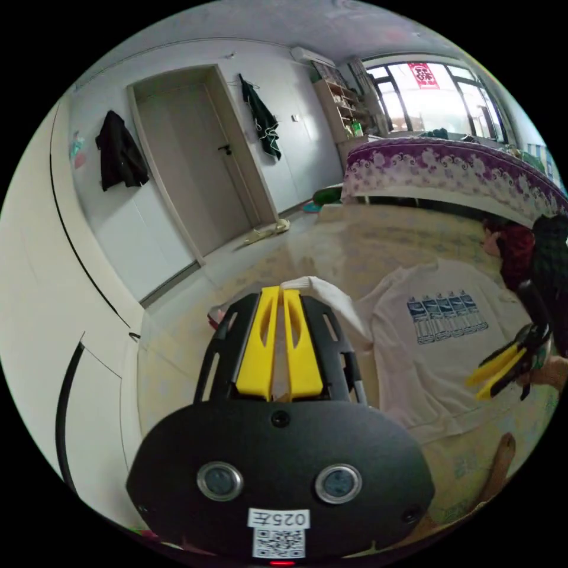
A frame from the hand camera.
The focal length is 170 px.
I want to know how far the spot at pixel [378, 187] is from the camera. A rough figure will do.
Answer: 104 centimeters
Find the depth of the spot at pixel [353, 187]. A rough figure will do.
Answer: 120 centimeters
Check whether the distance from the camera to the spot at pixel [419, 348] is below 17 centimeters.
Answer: no
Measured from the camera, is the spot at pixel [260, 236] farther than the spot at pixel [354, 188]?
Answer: yes
